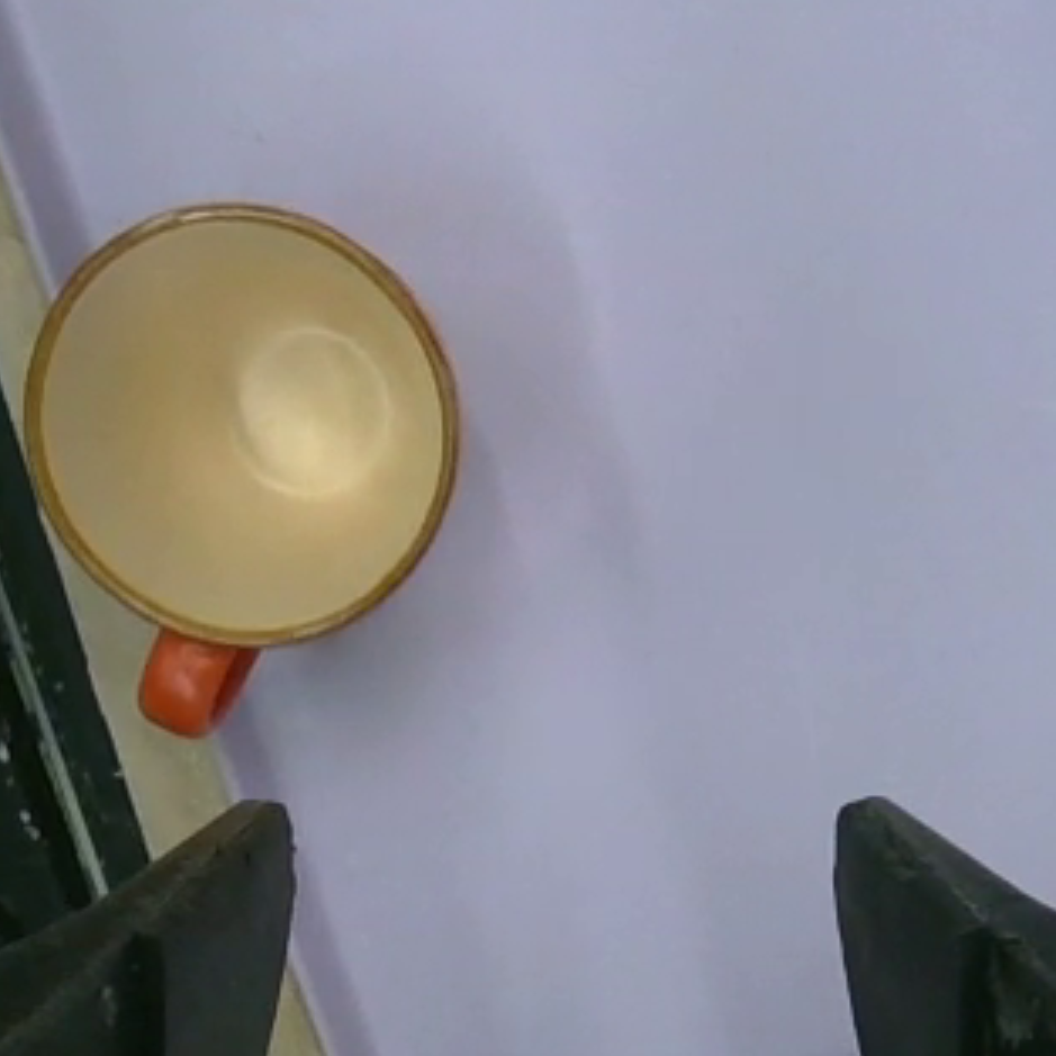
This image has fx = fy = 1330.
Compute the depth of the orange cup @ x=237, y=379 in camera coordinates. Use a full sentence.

The estimated depth of the orange cup @ x=237, y=379 from the camera is 23.9cm.

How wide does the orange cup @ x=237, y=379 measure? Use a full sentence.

Width-wise, the orange cup @ x=237, y=379 comes in at 6.5cm.

